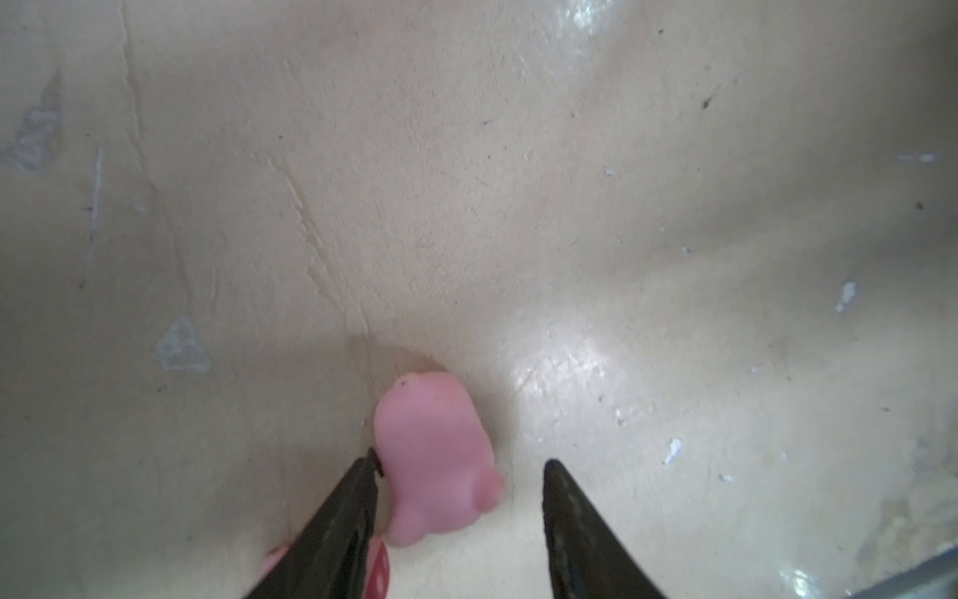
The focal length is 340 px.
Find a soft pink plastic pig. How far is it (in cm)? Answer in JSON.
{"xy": [434, 448], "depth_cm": 9.1}
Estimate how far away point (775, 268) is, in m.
0.117
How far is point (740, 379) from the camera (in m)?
0.119
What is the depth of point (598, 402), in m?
0.117
